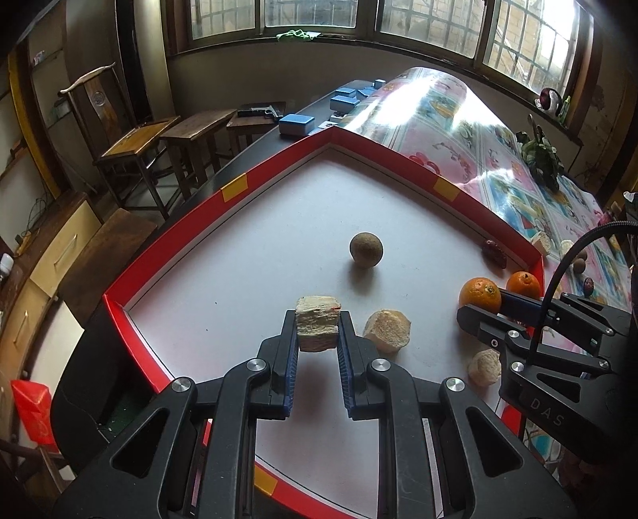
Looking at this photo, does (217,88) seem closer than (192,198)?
No

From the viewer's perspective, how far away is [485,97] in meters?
0.798

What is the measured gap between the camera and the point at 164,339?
12.8 cm

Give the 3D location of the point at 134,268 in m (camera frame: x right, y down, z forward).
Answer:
(-0.118, 0.005, 0.128)

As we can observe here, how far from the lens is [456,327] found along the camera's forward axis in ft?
0.486

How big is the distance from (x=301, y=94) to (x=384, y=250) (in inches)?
53.52

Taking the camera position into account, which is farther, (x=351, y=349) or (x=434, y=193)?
(x=434, y=193)

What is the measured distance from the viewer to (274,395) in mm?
70

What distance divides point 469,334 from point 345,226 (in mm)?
125

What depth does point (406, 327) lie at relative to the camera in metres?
0.131

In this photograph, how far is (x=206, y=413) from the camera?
0.211 ft

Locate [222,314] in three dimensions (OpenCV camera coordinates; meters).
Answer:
(-0.058, 0.033, 0.142)

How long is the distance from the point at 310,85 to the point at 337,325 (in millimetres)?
1405

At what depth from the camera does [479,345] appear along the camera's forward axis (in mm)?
142

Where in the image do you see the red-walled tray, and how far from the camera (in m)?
(168,256), 0.149 m

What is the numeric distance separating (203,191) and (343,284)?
0.169 m

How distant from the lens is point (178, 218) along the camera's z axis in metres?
0.201
